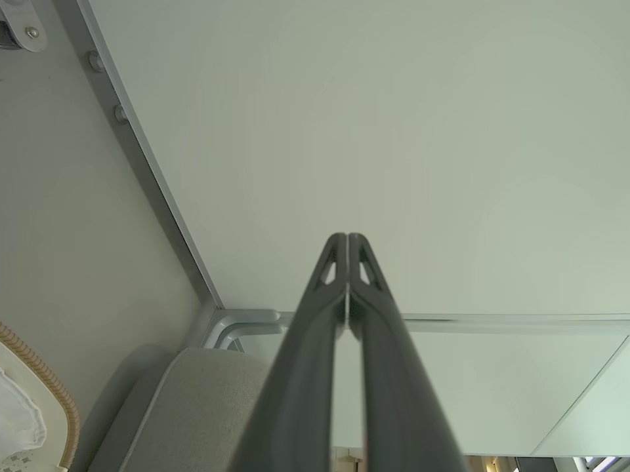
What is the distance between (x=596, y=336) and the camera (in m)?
0.790

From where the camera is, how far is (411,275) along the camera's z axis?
0.736 meters

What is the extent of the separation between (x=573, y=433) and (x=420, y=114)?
4.734 feet

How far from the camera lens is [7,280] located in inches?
17.99

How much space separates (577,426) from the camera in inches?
43.93

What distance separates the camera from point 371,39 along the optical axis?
453 millimetres

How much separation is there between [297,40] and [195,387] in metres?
0.635

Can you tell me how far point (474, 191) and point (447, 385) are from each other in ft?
2.382

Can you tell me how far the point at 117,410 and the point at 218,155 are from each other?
21.14 inches

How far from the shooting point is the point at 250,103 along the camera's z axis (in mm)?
545

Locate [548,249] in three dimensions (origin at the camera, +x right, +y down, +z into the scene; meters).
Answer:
(0.483, 0.028, 0.624)

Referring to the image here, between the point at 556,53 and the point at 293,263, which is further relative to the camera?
the point at 293,263

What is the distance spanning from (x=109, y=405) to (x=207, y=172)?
19.01 inches

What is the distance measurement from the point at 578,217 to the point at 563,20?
1.164ft

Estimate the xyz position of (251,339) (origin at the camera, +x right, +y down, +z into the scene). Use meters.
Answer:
(-0.187, 0.307, 0.975)

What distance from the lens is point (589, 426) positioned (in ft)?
3.749

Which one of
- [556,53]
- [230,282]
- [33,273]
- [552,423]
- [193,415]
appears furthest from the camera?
[552,423]

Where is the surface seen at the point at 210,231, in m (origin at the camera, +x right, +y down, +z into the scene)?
(-0.233, -0.011, 0.742)

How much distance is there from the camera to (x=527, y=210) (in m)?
0.578

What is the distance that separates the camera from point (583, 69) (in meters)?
0.419

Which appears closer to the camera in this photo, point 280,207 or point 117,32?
point 117,32

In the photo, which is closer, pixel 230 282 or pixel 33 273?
pixel 33 273

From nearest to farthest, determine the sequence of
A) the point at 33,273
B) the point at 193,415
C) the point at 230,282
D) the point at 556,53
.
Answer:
the point at 556,53 → the point at 33,273 → the point at 193,415 → the point at 230,282
